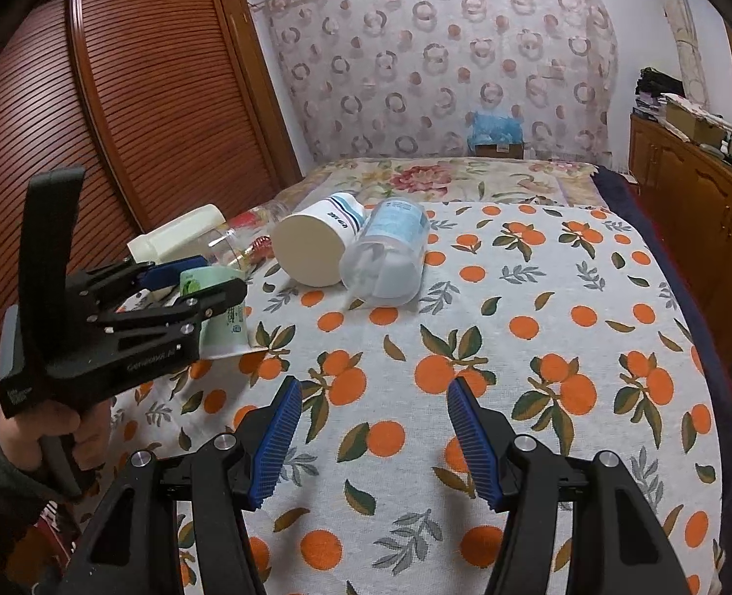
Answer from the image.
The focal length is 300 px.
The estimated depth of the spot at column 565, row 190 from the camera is 0.875 m.
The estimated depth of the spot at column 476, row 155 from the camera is 1.634 m.
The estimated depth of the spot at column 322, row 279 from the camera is 0.263 m.
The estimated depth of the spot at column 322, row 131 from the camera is 2.085 m.
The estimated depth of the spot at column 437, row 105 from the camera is 1.696 m.
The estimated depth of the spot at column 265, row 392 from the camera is 0.194 m.
